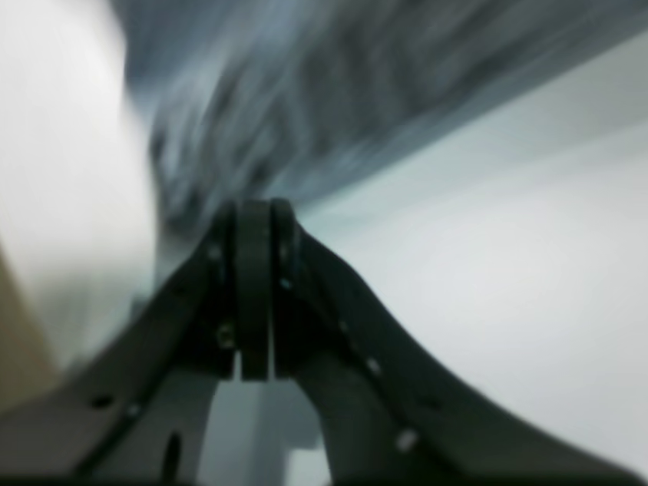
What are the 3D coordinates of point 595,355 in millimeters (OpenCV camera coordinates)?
(87, 37, 142)

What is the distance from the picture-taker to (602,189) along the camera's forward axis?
0.473 ft

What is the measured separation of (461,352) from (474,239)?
0.125 ft

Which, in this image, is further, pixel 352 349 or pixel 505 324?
pixel 505 324

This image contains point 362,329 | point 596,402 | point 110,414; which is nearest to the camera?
point 110,414

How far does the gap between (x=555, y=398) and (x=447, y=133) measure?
94 millimetres

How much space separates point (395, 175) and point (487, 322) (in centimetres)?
5.8

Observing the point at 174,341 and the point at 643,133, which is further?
the point at 643,133

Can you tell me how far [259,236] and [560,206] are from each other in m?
0.106

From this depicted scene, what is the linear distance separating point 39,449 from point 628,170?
6.68 inches

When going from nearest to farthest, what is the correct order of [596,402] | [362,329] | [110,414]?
[110,414] < [362,329] < [596,402]

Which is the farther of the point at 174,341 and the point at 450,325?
the point at 450,325

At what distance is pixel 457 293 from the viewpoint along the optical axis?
0.481 ft

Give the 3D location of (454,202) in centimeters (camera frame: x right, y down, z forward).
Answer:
(4.4, -1.4, 14.7)

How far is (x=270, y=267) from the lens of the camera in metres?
0.091

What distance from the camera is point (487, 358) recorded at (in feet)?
0.474

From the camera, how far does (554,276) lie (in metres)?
0.144

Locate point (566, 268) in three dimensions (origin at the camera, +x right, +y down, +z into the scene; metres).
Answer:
(0.079, 0.008, 0.144)

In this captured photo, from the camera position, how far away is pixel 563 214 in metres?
0.145

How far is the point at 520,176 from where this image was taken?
14.6 cm

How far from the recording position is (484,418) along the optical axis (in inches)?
2.22

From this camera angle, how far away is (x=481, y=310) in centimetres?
14.6

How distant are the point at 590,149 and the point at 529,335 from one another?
6.4 centimetres
